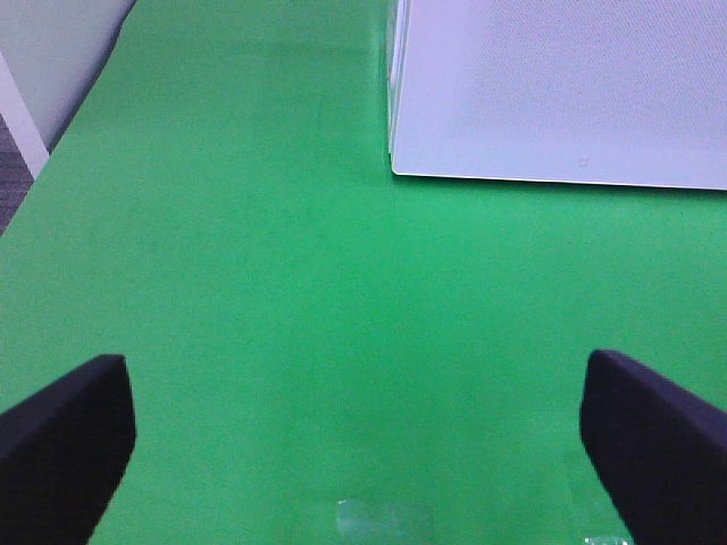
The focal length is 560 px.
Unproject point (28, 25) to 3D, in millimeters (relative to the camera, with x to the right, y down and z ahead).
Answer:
(-315, -211, 535)

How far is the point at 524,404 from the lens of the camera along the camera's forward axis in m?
0.384

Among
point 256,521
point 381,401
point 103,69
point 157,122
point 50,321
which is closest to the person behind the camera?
point 256,521

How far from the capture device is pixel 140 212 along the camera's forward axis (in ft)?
1.629

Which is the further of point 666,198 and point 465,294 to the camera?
point 666,198

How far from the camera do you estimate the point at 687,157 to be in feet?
1.622

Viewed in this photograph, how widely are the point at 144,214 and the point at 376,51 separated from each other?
0.343 meters

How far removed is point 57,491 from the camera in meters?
0.093

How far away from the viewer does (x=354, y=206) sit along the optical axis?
0.506 m

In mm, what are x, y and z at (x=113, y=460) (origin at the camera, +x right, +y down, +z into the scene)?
(-49, 42, 111)

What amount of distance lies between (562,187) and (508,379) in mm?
214

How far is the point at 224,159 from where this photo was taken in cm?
54.6

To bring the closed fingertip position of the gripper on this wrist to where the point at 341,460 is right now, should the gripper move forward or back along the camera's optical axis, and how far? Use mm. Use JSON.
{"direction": "forward", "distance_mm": 236}

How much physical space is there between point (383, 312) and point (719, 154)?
32.7 cm

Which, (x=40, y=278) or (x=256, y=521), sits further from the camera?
(x=40, y=278)

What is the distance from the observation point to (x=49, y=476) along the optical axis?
9.0 centimetres

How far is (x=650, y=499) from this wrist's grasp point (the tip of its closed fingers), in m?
0.056

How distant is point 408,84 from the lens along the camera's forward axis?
0.447m

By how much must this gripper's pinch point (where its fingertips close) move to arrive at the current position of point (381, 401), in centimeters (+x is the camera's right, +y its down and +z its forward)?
(1.4, 7.3, 26.3)

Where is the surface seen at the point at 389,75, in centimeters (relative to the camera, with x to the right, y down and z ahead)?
(2.9, -18.1, 59.1)

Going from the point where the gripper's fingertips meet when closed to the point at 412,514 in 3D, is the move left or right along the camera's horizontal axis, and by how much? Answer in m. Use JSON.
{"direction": "right", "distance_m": 0.031}

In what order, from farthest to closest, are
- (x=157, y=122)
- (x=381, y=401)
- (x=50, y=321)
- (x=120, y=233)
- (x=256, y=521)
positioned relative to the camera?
1. (x=157, y=122)
2. (x=120, y=233)
3. (x=50, y=321)
4. (x=381, y=401)
5. (x=256, y=521)

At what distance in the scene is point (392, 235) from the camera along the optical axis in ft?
1.586

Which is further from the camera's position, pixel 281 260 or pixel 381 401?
pixel 281 260

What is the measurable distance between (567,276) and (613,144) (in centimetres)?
12.7

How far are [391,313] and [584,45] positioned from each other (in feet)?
0.813

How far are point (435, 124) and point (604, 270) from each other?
184mm
